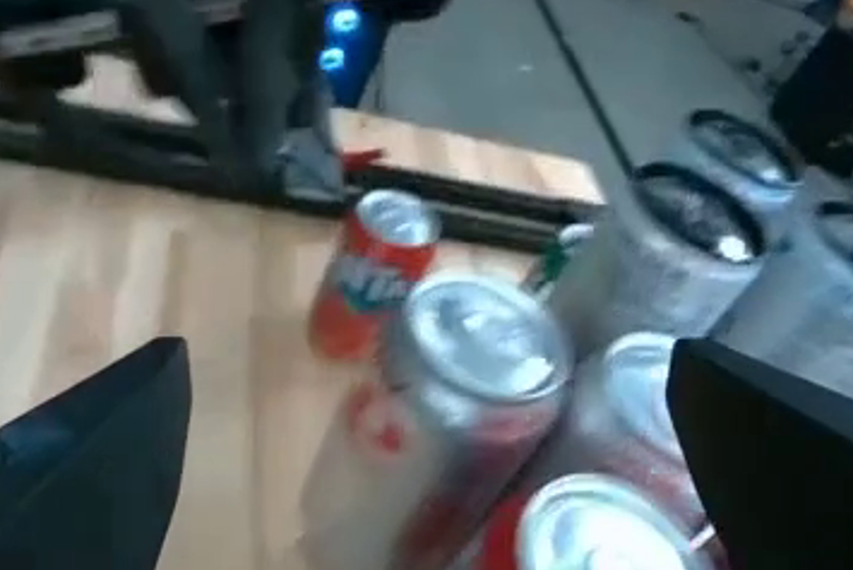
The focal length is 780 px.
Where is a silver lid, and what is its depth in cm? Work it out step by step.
Location: (491, 340)
Opposite edges: (411, 291), (563, 382)
Apparent size = sqrt((563 - 411)^2 + (382 - 291)^2) = 177 px
Actual size: about 6.0 cm
Depth = focal length * actual size / apparent size = 780 * 6.0 / 177 = 26.4 cm
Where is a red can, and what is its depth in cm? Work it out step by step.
Location: (390, 232)
Opposite edges: (342, 359), (406, 193)
Apparent size = sqrt((406 - 342)^2 + (359 - 193)^2) = 178 px
Actual size: about 12.7 cm
Depth = focal length * actual size / apparent size = 780 * 12.7 / 178 = 55.7 cm
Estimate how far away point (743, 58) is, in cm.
378.2
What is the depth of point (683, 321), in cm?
27.8
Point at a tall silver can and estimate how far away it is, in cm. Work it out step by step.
Location: (657, 275)
Opposite edges: (596, 226), (710, 326)
Apparent size = sqrt((710 - 596)^2 + (326 - 226)^2) = 152 px
Actual size: about 5.4 cm
Depth = focal length * actual size / apparent size = 780 * 5.4 / 152 = 27.7 cm
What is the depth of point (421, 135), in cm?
84.7
